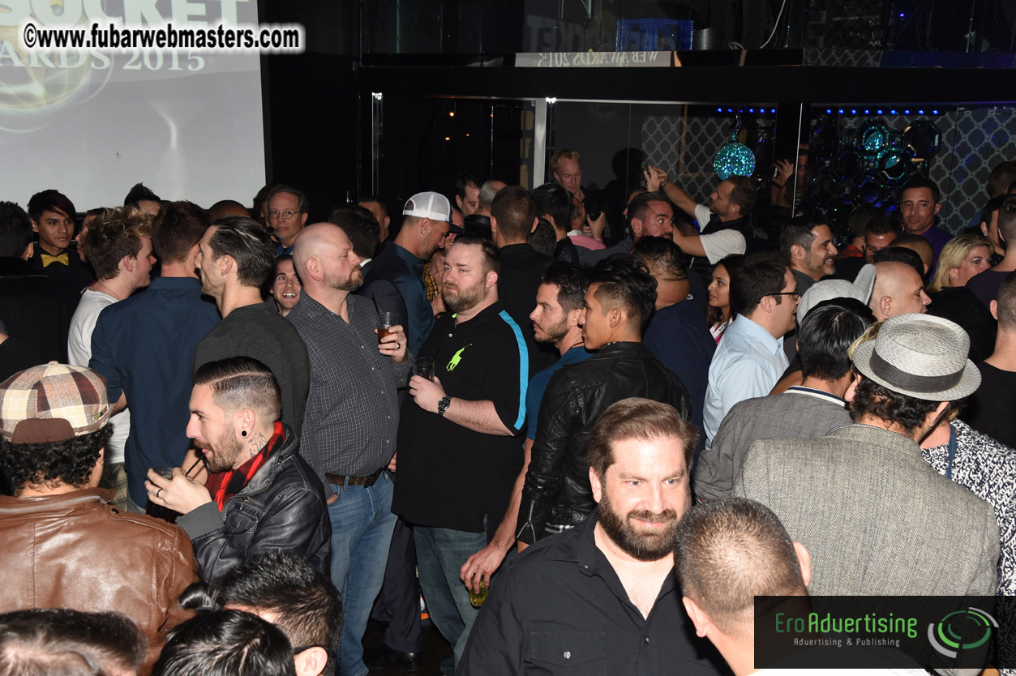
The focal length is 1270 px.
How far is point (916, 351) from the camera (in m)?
2.38
